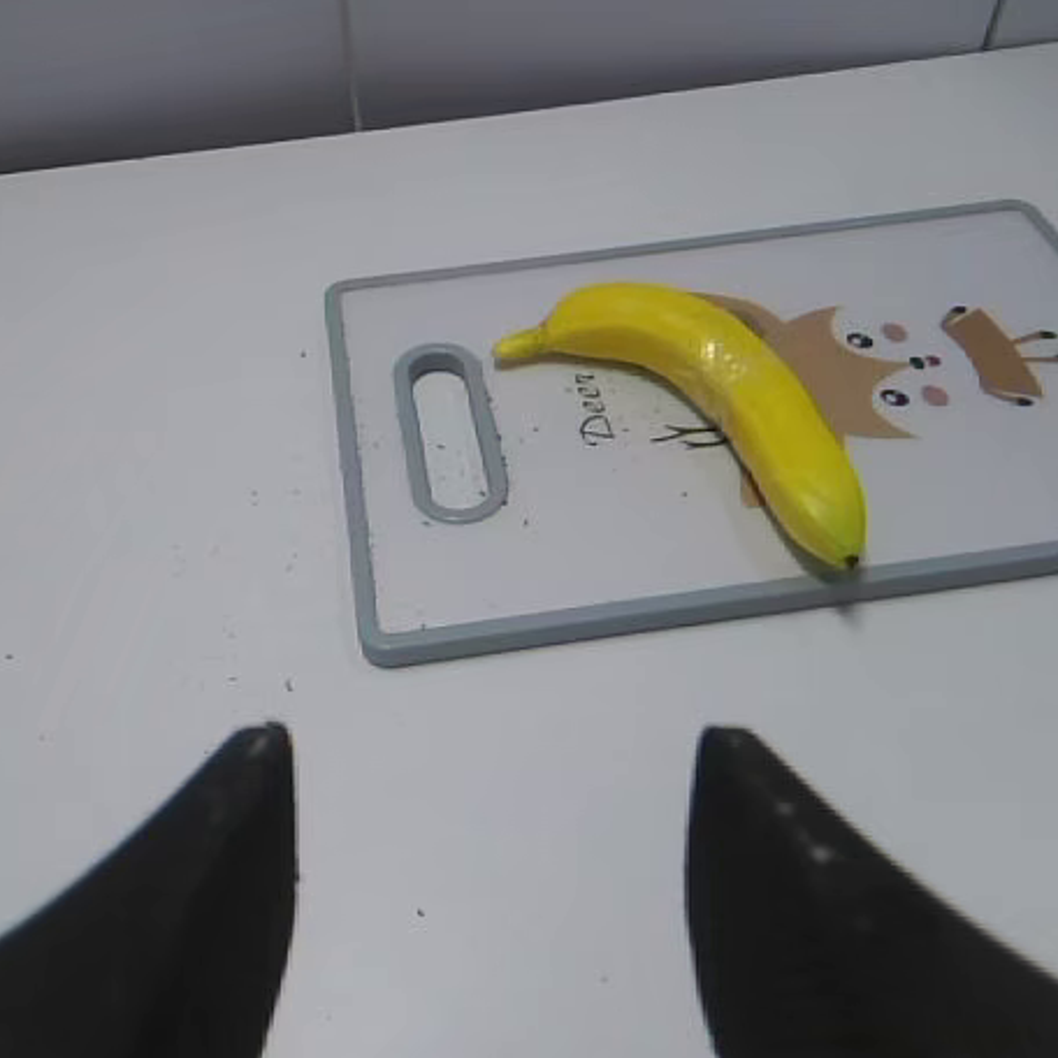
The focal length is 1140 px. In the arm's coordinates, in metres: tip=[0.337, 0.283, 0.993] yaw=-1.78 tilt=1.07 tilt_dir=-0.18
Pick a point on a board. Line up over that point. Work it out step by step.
Board: at (1022, 509)
Where the gripper would land: below the image
Error right in the image ≈ 0.206 m
Error up in the image ≈ 0.244 m
Image right, in the arm's axes = (cos(yaw), sin(yaw)) = (cos(-1.78), sin(-1.78)) = (-0.208, -0.978)
Image up, in the arm's axes = (-sin(yaw), cos(yaw)) = (0.978, -0.208)
Move = error right × image right + error up × image up = 0.206 × (-0.208, -0.978) + 0.244 × (0.978, -0.208) = (0.196, -0.252) m
New position = tip + move = (0.337, 0.283) + (0.196, -0.252) = (0.533, 0.031) m
Length of the move = √(0.196² + (-0.252)²) = 0.319 m
Lined up before the move (within 0.02 m)? 0.319 ≥ 0.02, so no
